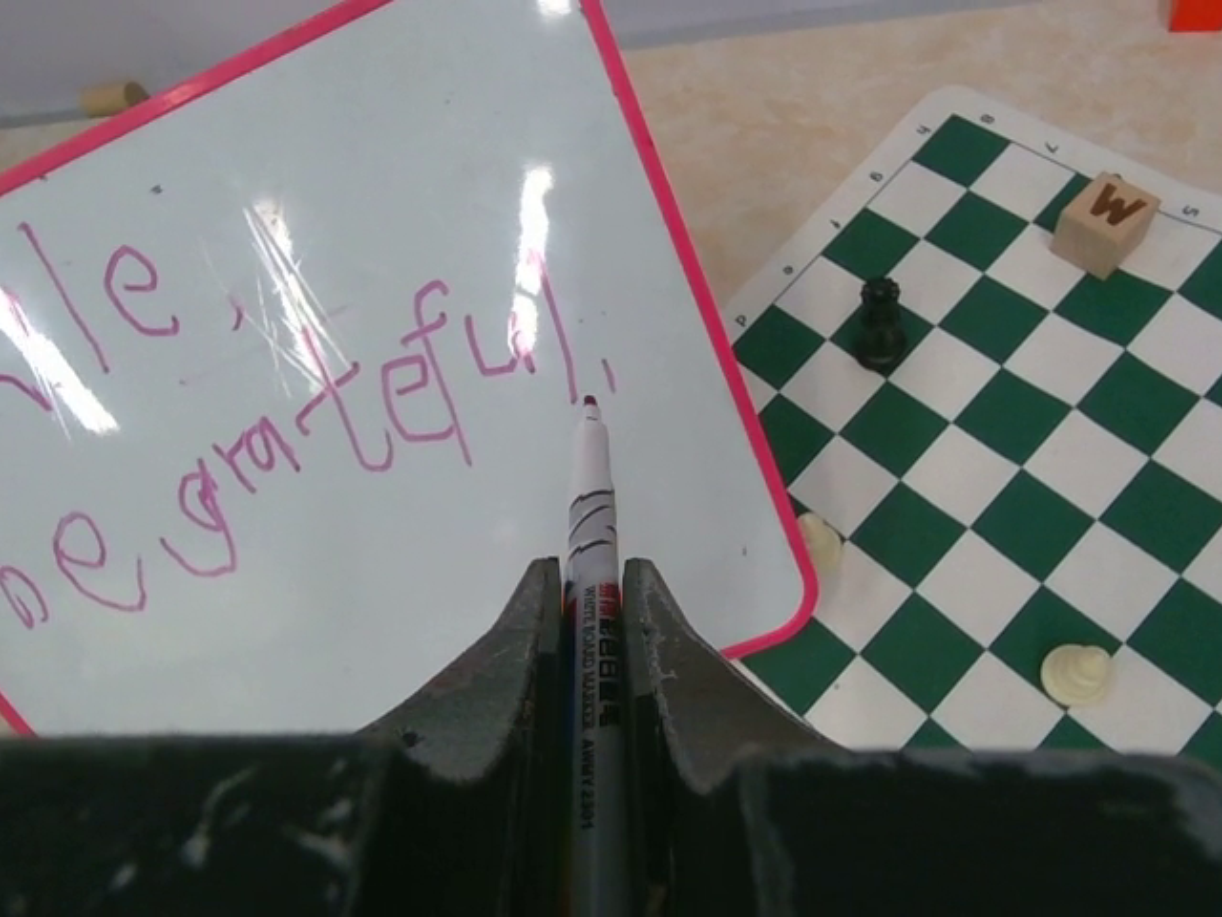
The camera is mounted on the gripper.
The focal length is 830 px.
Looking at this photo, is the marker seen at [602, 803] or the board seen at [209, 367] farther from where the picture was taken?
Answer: The board
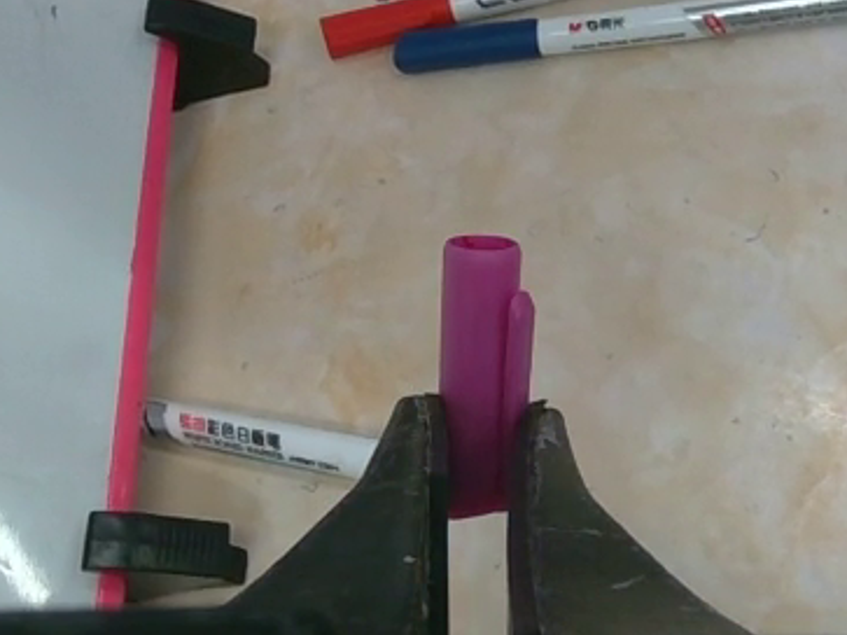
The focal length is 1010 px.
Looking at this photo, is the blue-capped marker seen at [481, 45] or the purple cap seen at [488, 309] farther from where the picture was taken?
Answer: The blue-capped marker
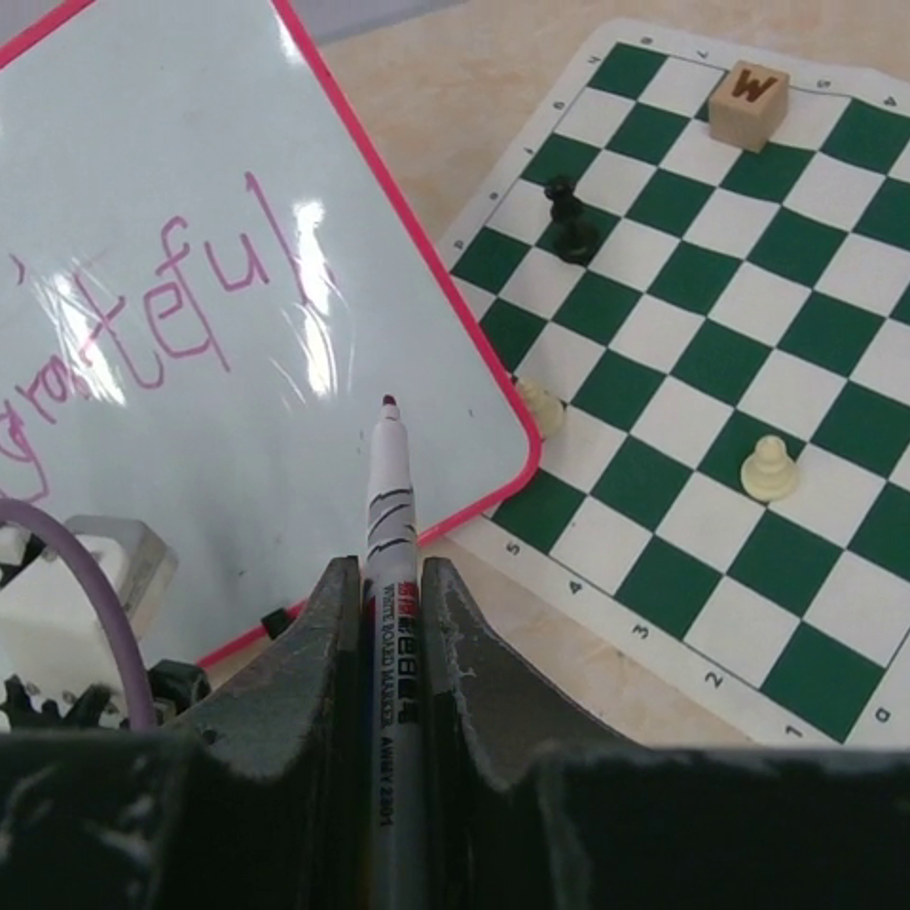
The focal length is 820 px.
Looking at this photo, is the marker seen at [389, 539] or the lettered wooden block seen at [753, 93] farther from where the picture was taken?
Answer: The lettered wooden block
